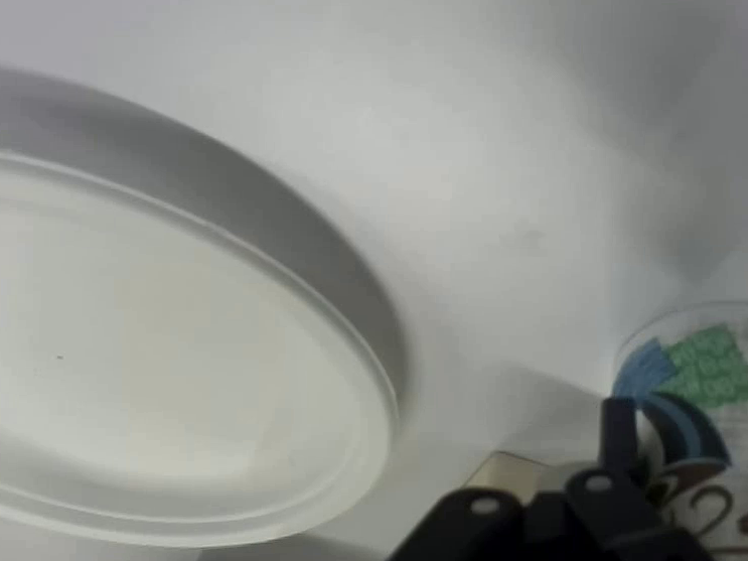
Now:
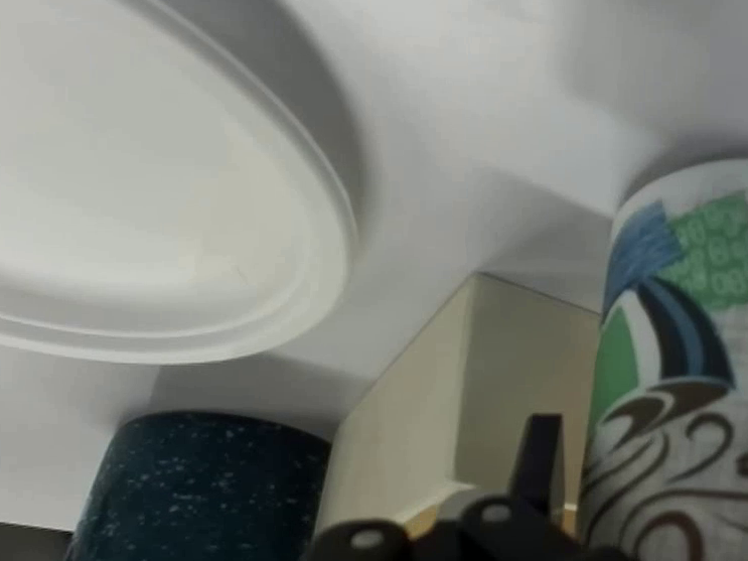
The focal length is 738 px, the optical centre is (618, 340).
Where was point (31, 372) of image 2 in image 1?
out of view
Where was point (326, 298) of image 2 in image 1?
[367, 478]
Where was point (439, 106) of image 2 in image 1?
[471, 315]
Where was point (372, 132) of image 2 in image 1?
[416, 337]
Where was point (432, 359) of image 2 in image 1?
hidden
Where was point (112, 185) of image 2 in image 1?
[193, 389]
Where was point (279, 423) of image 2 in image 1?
out of view
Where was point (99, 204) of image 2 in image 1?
[179, 405]
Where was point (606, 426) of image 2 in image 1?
out of view
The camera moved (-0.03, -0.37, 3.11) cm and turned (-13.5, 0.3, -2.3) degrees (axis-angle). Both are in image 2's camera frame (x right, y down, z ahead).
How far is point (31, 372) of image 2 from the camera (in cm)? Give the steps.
Same point in image 1: out of view, so can't triangulate
Depth ~ 27.0 cm
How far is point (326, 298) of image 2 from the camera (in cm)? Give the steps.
Same point in image 1: (367, 478)
Lens distortion: small
Without the rotation = (367, 478) rotated by (13.5, -0.3, 2.3) degrees = (364, 293)
Parallax in x = 364 - 326 = 38 px
Pixels from centre = 364 - 618 = -254 px
Depth = (focal length * move right - pixels from centre * move ahead) / parallax = (738 * (-0.03) - (-254) * 3.11) / 38 = (-22.14 - (-789.94)) / 38 = 767.8 / 38 = 20.2 cm
